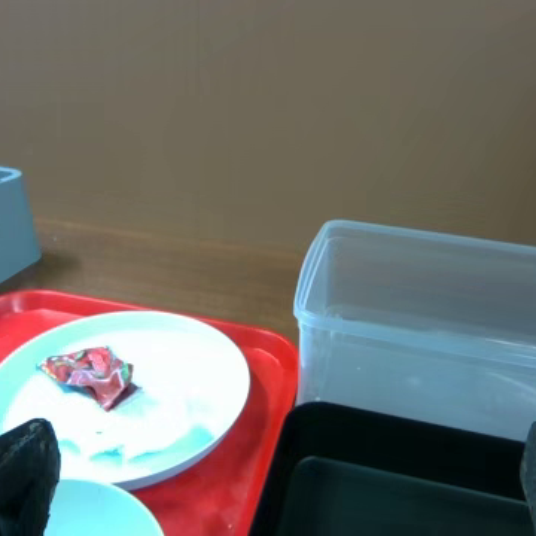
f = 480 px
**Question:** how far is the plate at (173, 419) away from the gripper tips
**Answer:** approximately 273 mm

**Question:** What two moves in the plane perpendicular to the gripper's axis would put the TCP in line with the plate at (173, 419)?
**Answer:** left by 85 mm, down by 171 mm

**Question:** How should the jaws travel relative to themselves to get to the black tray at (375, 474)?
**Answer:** right by 56 mm, down by 186 mm, forward by 161 mm

